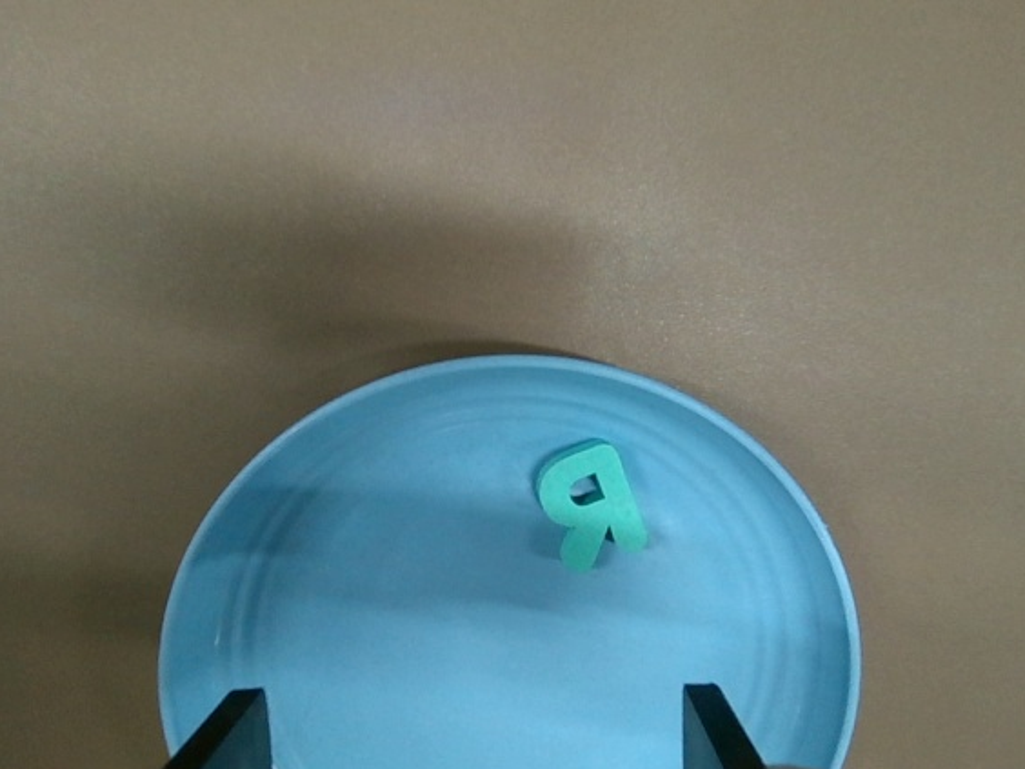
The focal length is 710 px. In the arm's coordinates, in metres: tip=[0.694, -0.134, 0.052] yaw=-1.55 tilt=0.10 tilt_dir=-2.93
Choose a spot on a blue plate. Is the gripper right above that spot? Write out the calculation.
Blue plate: pixel (477, 695)
Where the gripper would land: (483, 602)
Gap right in the image ~ -0.003 m
Gap up in the image ~ -0.031 m
Image right, in the arm's axes = (cos(yaw), sin(yaw)) = (cos(-1.55), sin(-1.55)) = (0.021, -1.000)
Image up, in the arm's axes = (-sin(yaw), cos(yaw)) = (1.000, 0.021)
Move = gap right * image right + gap up * image up = -0.003 * (0.021, -1.000) + (-0.031) * (1.000, 0.021) = (-0.031, 0.002) m
Target = tip + move = (0.694, -0.134) + (-0.031, 0.002) = (0.663, -0.132) m
Length of the move = sqrt((-0.031)**2 + 0.002**2) = 0.031 m
Lined up (within 0.02 m)? 0.031 >= 0.02, so no
